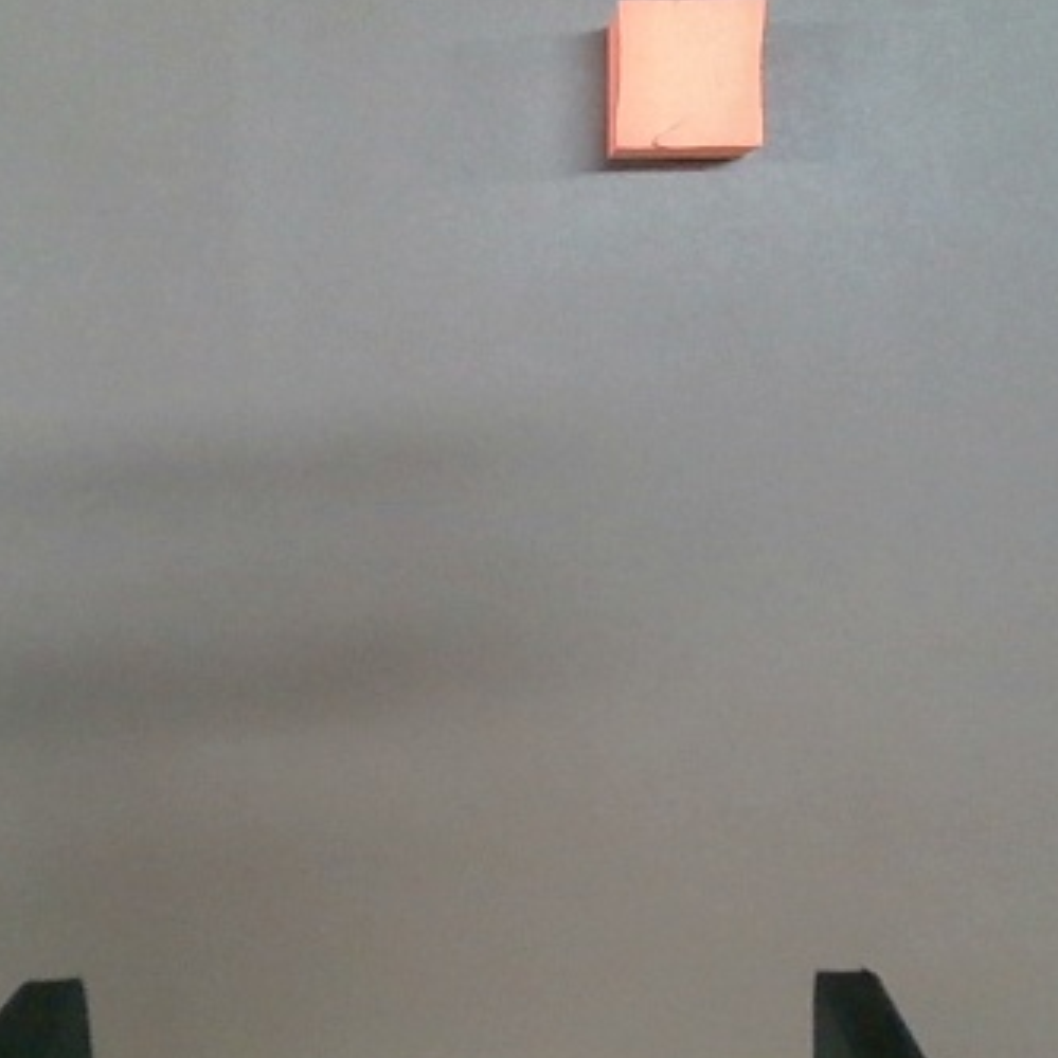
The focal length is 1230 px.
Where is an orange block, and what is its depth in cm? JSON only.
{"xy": [678, 55], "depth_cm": 52.0}
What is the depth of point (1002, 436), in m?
0.591
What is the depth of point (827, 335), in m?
0.582
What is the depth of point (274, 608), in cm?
61.3
